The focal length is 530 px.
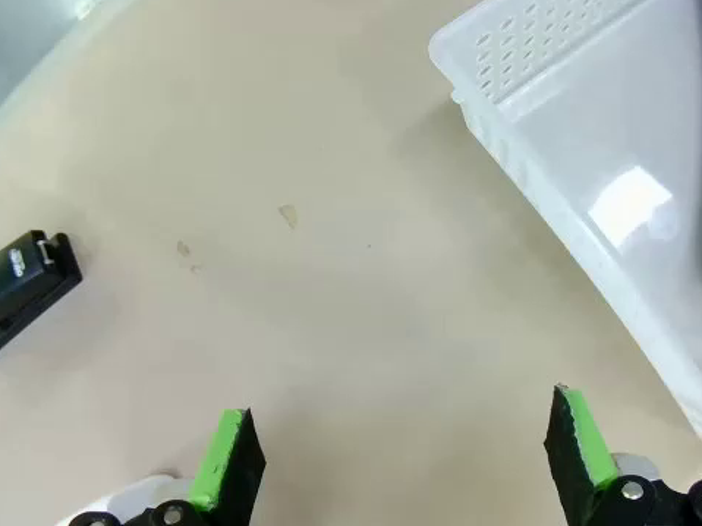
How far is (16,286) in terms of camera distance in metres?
0.249

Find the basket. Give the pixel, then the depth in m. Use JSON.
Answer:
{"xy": [579, 82], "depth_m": 0.235}

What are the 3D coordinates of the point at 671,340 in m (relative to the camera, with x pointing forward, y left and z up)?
(0.149, -0.103, -0.026)

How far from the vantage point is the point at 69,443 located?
0.274 metres

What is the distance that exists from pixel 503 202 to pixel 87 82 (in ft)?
0.865

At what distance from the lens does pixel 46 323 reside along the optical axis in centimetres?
28.6

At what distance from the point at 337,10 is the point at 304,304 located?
0.158 m

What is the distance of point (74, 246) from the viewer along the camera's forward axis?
0.286 meters

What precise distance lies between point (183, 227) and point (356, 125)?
10.5 cm

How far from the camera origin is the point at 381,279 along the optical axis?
0.247 metres

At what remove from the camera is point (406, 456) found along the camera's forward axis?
9.28 inches

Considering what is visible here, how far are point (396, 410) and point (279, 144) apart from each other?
0.472 feet

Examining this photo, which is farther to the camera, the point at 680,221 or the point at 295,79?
the point at 295,79

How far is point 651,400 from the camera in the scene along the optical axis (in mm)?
214

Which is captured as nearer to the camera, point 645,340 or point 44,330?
point 645,340

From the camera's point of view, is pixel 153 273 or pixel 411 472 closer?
pixel 411 472

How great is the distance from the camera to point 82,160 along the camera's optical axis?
11.52 inches

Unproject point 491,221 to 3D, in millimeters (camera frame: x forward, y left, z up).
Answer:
(240, -65, 19)
